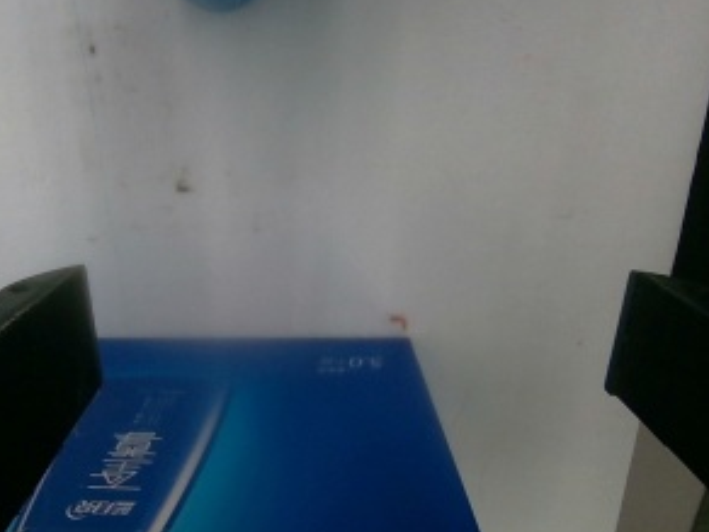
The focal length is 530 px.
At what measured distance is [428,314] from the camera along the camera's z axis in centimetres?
29.5

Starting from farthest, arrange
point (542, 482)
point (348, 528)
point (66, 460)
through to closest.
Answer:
point (542, 482) → point (66, 460) → point (348, 528)

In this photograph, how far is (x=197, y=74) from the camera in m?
0.243

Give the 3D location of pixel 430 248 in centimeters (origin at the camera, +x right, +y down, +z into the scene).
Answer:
(3.9, -0.9, 28.2)

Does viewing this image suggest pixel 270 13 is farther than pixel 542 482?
No

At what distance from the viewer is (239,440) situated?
206 millimetres

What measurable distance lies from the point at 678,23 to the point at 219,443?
0.275 m

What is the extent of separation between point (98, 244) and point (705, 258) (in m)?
0.323

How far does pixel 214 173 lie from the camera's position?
0.259 meters

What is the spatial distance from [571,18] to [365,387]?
0.194 metres

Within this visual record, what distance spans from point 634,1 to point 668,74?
1.51 inches

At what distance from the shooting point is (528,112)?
264 millimetres

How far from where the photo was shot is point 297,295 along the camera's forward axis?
11.20 inches

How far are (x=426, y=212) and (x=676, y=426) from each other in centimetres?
19.7

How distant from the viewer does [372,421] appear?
0.222 meters

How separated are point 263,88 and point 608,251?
19.7cm

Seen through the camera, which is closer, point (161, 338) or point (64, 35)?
point (64, 35)

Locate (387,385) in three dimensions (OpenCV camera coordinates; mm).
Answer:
(15, 56, 249)

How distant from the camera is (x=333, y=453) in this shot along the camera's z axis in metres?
0.202

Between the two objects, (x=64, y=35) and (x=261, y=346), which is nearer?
(x=64, y=35)

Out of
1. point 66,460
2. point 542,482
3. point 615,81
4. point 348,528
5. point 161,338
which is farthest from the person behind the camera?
point 542,482

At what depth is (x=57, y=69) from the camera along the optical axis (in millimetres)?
236

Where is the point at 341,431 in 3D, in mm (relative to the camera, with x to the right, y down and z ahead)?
(-6, 67, 215)
